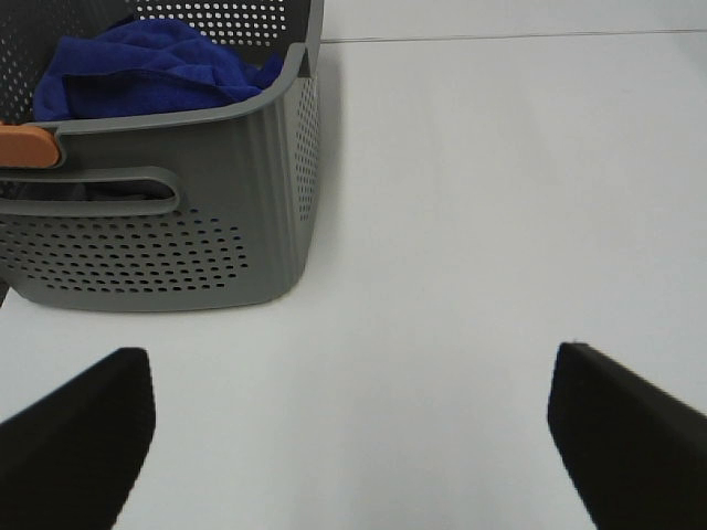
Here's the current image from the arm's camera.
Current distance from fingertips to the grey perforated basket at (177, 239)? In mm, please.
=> About 259 millimetres.
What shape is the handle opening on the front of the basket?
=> A long, rounded slot
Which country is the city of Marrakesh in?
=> Morocco
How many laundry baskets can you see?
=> Just one
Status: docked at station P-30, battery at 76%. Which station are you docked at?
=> I'm docked at station P-30.
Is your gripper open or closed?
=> Open
